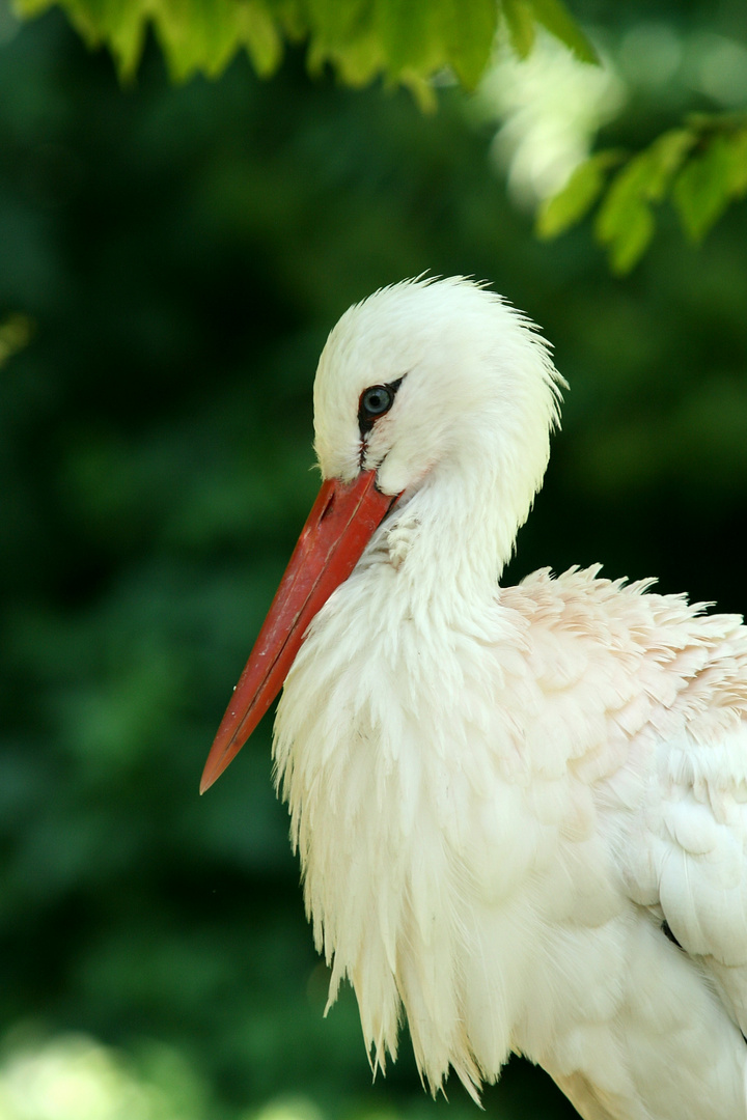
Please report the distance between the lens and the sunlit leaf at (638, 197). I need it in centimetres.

approximately 85.2 cm

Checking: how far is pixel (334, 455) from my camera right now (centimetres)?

approximately 79.6 cm

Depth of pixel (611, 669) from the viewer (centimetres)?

approximately 74.9 cm

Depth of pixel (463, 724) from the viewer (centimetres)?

approximately 73.2 cm

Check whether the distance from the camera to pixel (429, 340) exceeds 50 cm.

yes

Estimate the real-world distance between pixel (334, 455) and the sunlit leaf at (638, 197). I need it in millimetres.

approximately 195 mm

